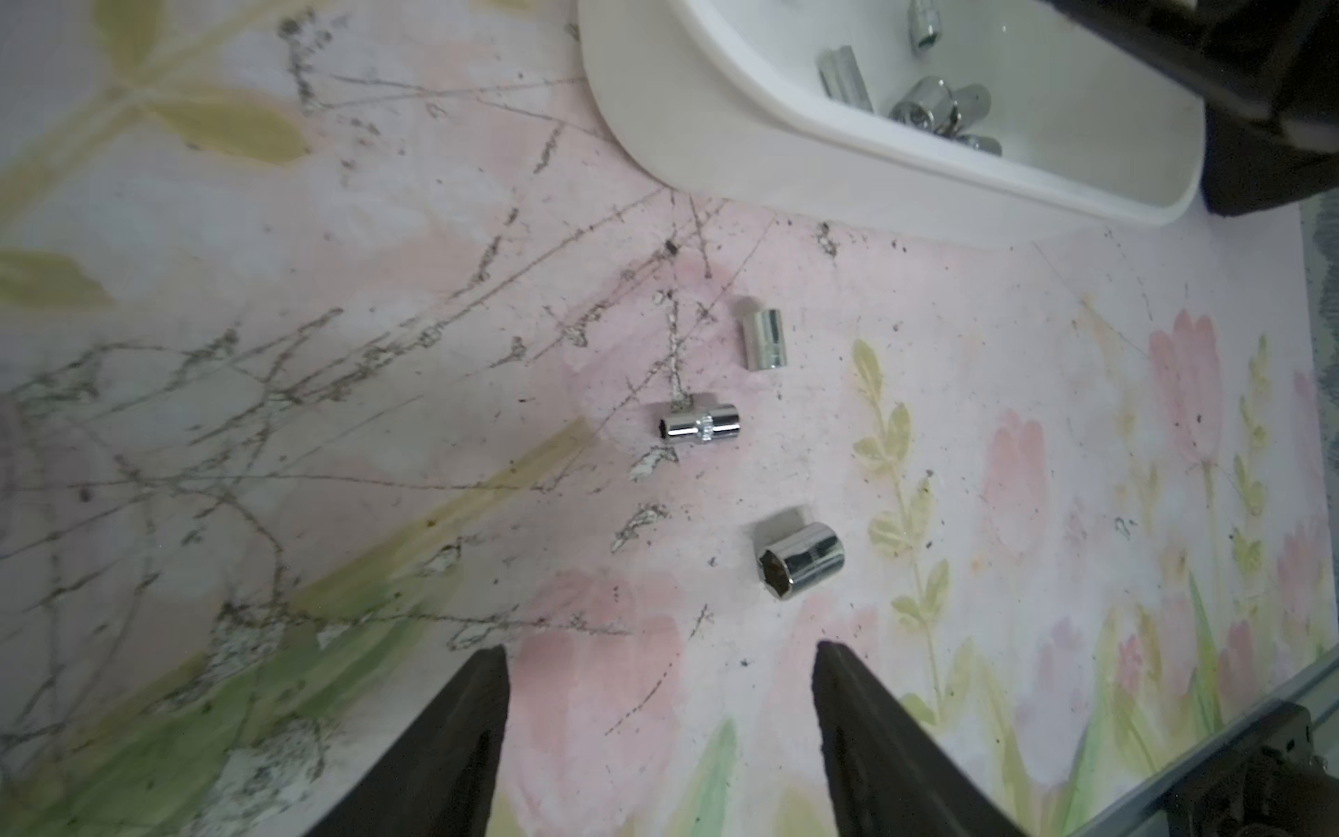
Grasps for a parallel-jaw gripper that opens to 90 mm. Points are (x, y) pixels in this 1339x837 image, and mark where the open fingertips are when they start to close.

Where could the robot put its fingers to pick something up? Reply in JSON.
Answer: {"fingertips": [[686, 374], [700, 479]]}

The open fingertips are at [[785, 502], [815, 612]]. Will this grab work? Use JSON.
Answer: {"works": true}

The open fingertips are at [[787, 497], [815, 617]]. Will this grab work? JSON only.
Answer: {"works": true}

